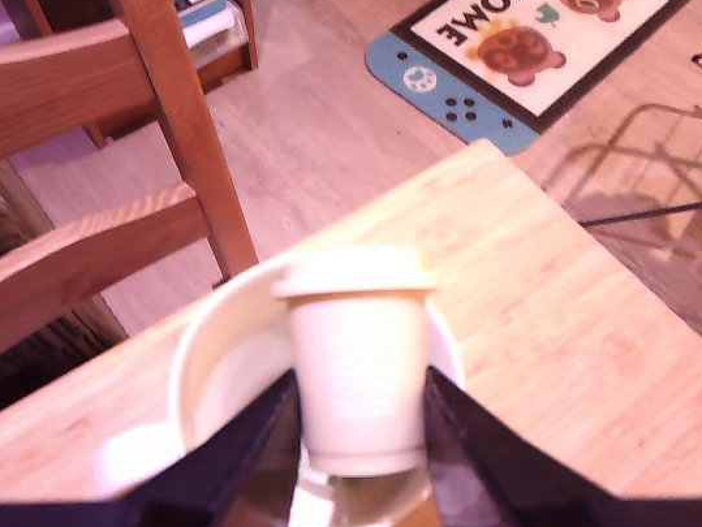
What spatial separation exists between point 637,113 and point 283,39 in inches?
32.40

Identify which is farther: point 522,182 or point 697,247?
point 697,247

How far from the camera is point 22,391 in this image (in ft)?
1.721

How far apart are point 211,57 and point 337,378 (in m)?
1.232

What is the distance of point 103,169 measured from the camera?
3.890 feet

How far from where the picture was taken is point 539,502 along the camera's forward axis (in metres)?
0.073

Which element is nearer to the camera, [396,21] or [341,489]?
[341,489]

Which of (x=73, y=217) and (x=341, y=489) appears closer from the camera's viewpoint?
(x=341, y=489)

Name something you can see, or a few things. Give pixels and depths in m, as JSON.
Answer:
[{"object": "cup", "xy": [210, 367], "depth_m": 0.177}]

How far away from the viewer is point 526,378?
0.815 feet

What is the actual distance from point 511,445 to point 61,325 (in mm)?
507

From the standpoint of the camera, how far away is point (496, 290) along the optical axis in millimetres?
268

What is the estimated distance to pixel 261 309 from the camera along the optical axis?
189mm

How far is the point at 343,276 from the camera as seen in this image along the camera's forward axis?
105mm

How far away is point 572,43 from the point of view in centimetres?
141.6

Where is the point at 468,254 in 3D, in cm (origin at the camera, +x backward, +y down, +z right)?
(-27.7, -0.4, 5.5)

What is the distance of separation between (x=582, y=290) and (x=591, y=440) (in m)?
0.067

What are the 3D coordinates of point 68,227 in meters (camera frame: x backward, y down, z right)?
(-0.402, -0.025, -0.195)
